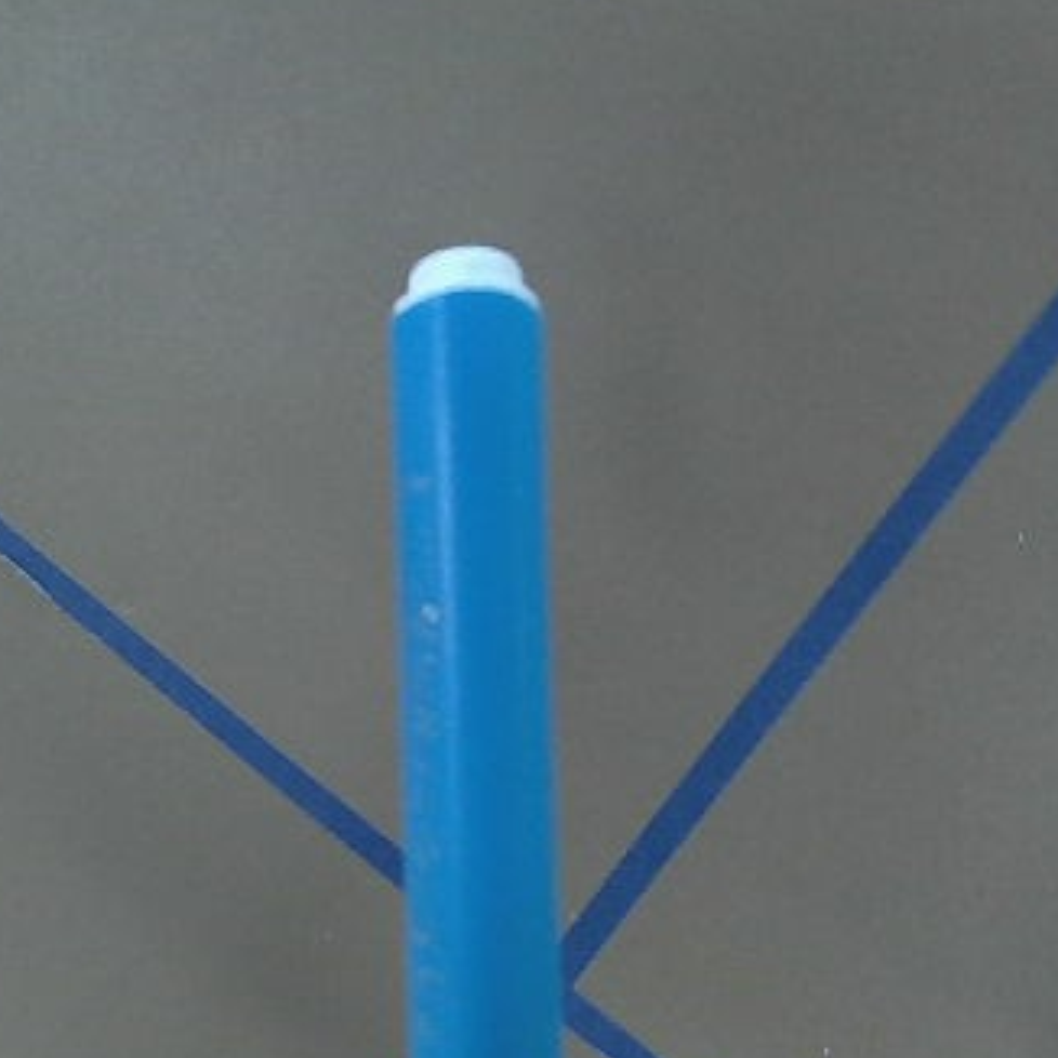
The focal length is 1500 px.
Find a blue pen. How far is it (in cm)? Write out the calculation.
Location: (472, 332)
Endpoints: (406, 884), (552, 880)
Span in pixels = √((552 - 406)² + (884 - 880)²) = 146 px
True span ≈ 1.7 cm
Distance from the camera = focal length × true span / span in pixels = 1500 × 1.7 / 146 = 17.5 cm
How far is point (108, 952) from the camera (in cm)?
50.0
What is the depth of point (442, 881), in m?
0.17
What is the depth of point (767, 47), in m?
0.36
